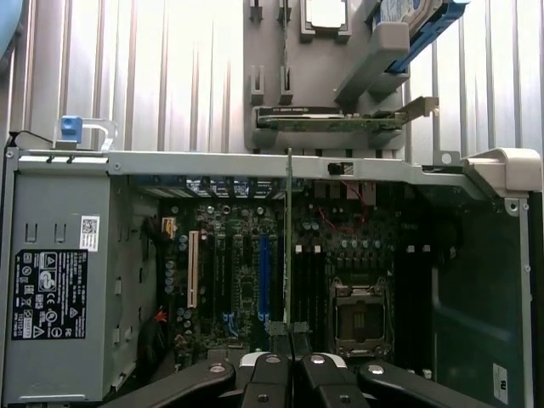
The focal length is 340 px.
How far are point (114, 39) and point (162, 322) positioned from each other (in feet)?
1.144

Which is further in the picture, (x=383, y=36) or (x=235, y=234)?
(x=235, y=234)

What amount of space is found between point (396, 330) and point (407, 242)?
0.106 meters

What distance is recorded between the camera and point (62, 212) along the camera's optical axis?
9.47 inches

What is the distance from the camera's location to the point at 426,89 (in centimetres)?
44.8

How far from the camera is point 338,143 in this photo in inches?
16.85

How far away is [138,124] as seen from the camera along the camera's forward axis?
1.347 ft

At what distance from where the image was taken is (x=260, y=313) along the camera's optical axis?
0.384 metres

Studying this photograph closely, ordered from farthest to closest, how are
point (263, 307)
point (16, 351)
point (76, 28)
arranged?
point (76, 28) > point (263, 307) > point (16, 351)

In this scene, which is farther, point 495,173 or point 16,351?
point 495,173

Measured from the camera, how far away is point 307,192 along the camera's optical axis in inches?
15.60

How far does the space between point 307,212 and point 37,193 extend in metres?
0.268

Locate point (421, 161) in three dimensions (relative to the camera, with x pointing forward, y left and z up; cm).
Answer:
(43.9, -19.8, 6.1)

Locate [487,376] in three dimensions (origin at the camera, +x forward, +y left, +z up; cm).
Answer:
(31.3, -20.5, -16.0)

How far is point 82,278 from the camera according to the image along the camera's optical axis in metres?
0.240

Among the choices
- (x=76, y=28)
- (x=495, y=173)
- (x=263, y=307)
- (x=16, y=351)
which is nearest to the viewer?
(x=16, y=351)

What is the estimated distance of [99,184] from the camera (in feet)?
0.801

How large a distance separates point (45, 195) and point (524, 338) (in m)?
0.383

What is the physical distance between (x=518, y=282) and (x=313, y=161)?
19.6cm

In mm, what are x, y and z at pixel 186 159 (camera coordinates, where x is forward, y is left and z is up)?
(246, 62, 36)

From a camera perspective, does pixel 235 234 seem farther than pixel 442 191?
Yes

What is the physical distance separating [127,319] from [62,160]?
0.472 feet

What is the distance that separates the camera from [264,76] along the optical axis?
42.1 centimetres
